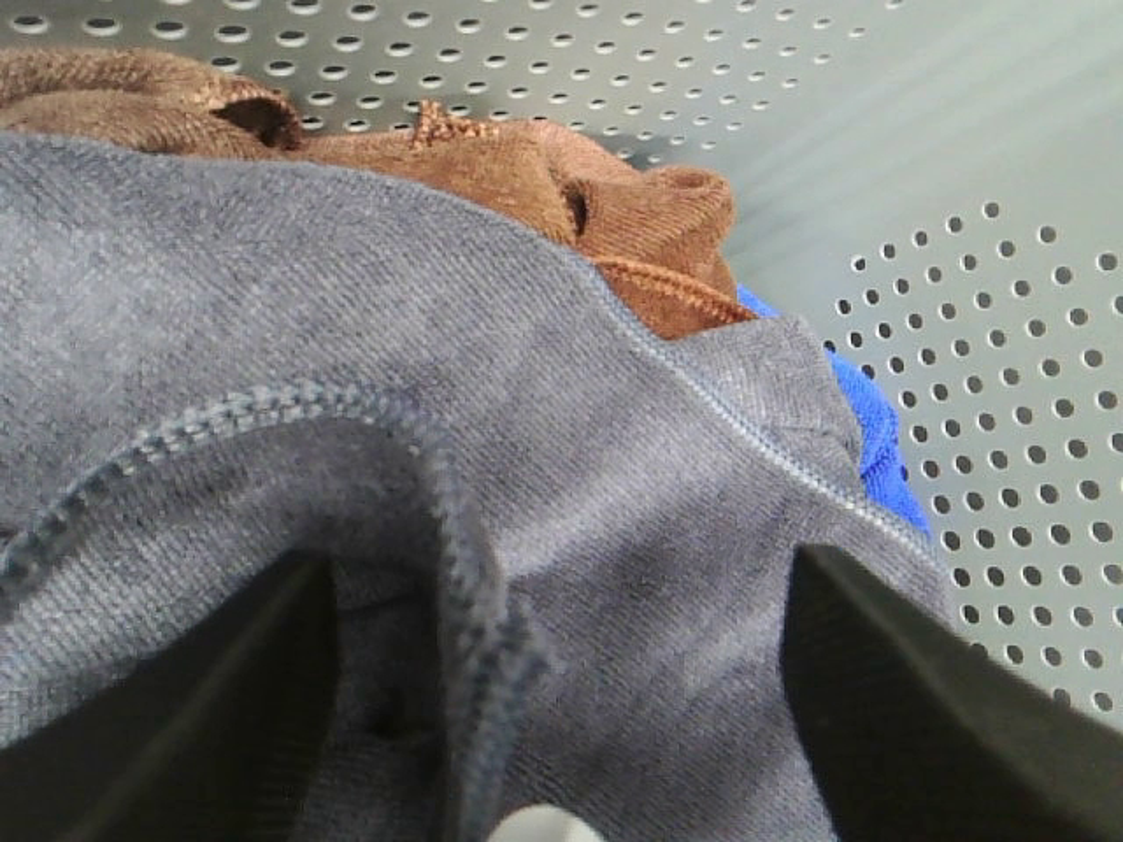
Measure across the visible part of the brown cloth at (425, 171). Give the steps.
Real size: about 15.1 cm
Edge pixels: (35, 47), (727, 267)
Apparent size = sqrt((727 - 35)^2 + (267 - 47)^2) = 726 px
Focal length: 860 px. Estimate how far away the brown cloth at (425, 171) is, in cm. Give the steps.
Depth = focal length * real size / apparent size = 860 * 15.1 / 726 = 17.9 cm
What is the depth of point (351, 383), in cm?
14.0
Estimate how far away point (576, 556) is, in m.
0.18
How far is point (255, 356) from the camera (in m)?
0.14
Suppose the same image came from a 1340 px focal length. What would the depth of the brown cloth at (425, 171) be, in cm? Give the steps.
Depth = focal length * real size / apparent size = 1340 * 15.1 / 726 = 27.9 cm
